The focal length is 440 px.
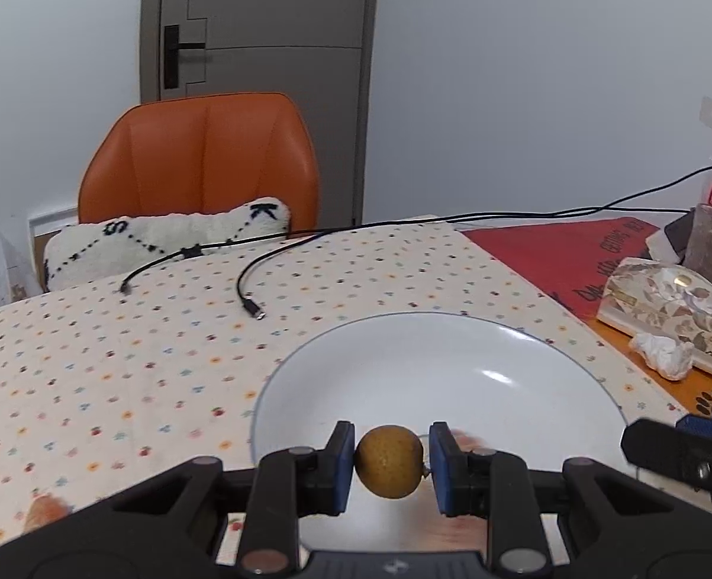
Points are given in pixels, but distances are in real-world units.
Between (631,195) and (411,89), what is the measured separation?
899mm

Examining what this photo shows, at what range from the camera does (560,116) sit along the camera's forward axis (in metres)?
0.881

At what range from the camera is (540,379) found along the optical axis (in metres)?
0.264

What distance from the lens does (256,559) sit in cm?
5.9

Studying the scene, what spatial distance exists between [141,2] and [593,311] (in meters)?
1.622

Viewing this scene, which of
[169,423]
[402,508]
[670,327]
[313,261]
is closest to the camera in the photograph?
[402,508]

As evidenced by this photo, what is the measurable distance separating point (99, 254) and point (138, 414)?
51.9cm

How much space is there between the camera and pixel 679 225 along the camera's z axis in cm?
48.2

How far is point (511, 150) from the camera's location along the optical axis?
1.050 meters

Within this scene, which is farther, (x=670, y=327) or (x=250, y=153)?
(x=250, y=153)

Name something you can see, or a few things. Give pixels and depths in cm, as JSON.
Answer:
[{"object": "table", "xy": [103, 359], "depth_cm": 31.0}]

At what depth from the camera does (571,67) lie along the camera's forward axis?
32.07 inches

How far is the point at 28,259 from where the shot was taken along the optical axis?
1.281 meters

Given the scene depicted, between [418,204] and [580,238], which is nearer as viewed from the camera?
[580,238]

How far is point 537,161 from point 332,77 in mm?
967

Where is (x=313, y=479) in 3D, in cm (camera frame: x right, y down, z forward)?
(-1.1, 4.7, 10.2)

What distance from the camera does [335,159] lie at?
5.811ft

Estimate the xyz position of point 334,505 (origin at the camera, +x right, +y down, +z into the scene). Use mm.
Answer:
(-6, 53, 99)
